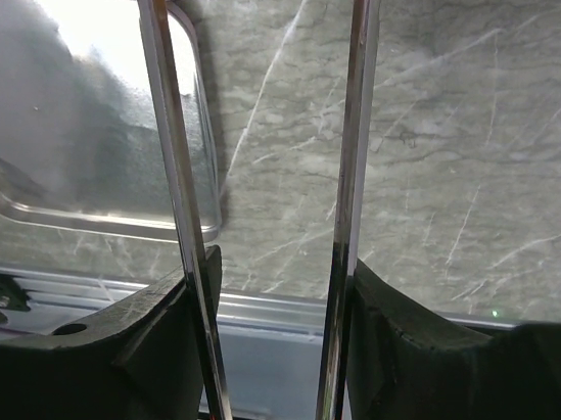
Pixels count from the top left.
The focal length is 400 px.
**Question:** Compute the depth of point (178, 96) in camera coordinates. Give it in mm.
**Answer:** 103 millimetres

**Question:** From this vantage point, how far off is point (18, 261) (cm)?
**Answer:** 40.4 centimetres

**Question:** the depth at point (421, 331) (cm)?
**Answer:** 7.2 centimetres

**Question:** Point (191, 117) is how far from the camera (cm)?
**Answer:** 23.6 centimetres

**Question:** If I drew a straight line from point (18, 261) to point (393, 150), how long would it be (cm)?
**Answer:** 37.9 centimetres

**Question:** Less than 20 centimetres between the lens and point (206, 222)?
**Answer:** No

